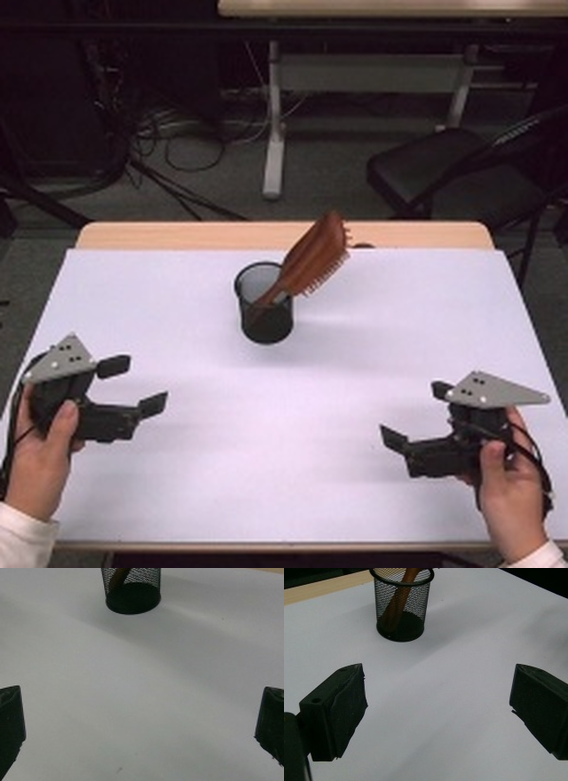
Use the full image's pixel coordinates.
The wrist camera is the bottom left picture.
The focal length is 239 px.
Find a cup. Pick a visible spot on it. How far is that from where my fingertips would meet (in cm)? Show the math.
Where the fingertips would meet: pixel (136, 692), depth ~ 11.2 cm
Cup: pixel (132, 575), depth ~ 29.3 cm
Forward = object depth - fingertip depth = 29.3 - 11.2 = 18.1 cm
Right of the fingertips ~ 0.9 cm
Down from the fingertips ~ -13.3 cm
Total distance = sqrt(forward**2 + right**2 + down**2) = sqrt(18.1**2 + 0.9**2 + (-13.3)**2) = 22.5 cm
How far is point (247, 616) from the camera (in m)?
0.301
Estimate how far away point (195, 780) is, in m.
0.180
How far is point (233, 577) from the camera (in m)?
0.370
